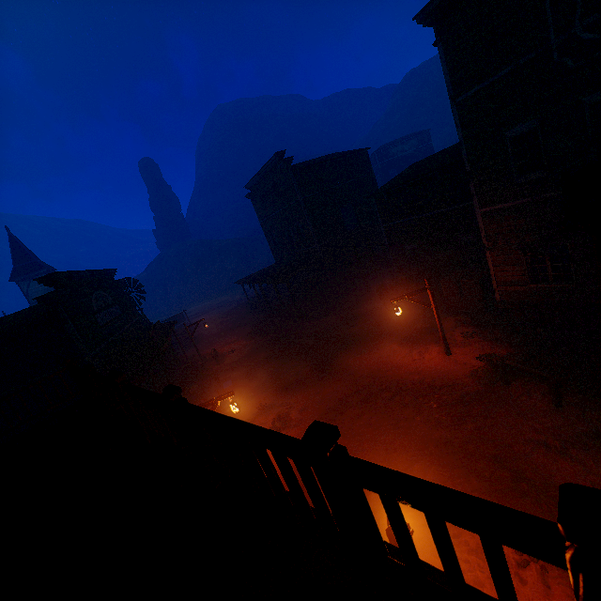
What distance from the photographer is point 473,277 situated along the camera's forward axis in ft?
47.2

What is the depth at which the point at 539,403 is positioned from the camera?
27.8 ft

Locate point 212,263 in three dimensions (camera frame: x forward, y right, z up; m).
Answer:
(67.94, -19.85, 8.39)

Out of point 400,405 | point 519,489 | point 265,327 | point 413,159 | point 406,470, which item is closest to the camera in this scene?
point 519,489

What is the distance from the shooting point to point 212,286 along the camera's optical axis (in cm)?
6569

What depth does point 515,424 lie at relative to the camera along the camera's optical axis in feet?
26.7

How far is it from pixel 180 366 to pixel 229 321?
44.3 feet

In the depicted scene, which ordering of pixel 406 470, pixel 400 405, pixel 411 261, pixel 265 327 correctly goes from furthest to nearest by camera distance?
pixel 265 327, pixel 411 261, pixel 400 405, pixel 406 470

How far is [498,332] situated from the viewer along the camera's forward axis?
12.5 metres

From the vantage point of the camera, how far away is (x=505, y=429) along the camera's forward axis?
26.6 feet

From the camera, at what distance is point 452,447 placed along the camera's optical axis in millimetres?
8188

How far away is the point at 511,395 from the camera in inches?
359

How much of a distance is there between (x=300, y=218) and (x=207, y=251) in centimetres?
5253

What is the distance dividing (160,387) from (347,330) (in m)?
11.0

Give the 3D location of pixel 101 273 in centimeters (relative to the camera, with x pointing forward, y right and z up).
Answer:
(1873, -1238, 167)

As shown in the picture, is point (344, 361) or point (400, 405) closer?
point (400, 405)

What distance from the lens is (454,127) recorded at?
65.9 metres

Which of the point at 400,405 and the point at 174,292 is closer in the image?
the point at 400,405

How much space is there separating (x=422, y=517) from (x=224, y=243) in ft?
225

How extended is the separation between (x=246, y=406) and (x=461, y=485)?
9.77 meters

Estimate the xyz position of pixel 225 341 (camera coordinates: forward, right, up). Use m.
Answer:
(27.02, -6.71, -3.67)

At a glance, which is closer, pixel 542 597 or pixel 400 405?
pixel 542 597

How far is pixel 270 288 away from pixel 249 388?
21460 millimetres
